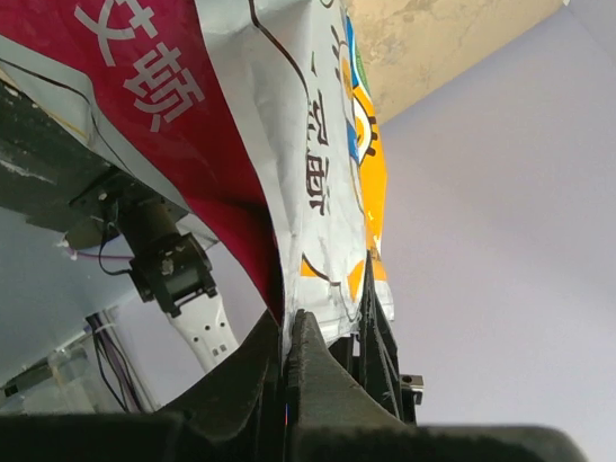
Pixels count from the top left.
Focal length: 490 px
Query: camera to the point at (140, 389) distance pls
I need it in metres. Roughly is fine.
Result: 0.86 metres, roughly.
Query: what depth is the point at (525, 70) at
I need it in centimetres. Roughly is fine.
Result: It's 87 centimetres away.
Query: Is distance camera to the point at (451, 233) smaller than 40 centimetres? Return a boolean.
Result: False
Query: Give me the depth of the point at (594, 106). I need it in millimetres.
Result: Roughly 836 millimetres.
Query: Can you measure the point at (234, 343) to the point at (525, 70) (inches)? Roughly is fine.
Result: Straight line: 28 inches.
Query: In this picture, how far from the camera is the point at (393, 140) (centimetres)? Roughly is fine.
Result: About 88 centimetres from the camera.
